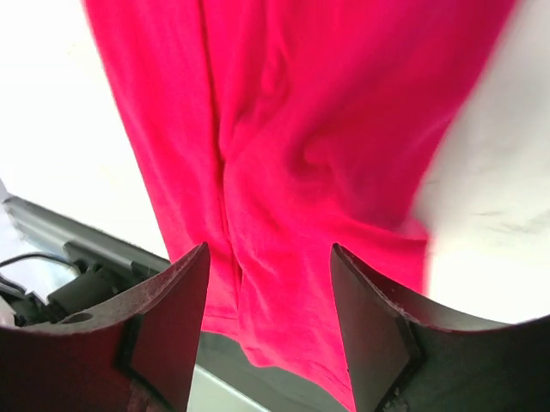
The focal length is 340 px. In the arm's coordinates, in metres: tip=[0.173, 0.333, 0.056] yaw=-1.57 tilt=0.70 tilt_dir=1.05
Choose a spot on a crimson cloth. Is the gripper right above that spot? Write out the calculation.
Crimson cloth: pixel (287, 122)
Going straight down, the gripper lands at: (314, 214)
Offset right in the image ≈ -0.017 m
Offset up in the image ≈ 0.046 m
Image right, in the arm's axes = (cos(yaw), sin(yaw)) = (cos(-1.57), sin(-1.57)) = (0.001, -1.000)
Image up, in the arm's axes = (-sin(yaw), cos(yaw)) = (1.000, 0.001)
Move = offset right × image right + offset up × image up = -0.017 × (0.001, -1.000) + 0.046 × (1.000, 0.001) = (0.046, 0.017) m
Target = tip + move = (0.173, 0.333) + (0.046, 0.017) = (0.219, 0.350) m
Distance to move = √(0.046² + 0.017²) = 0.049 m
Lined up (within 0.02 m)? 0.049 ≥ 0.02, so no
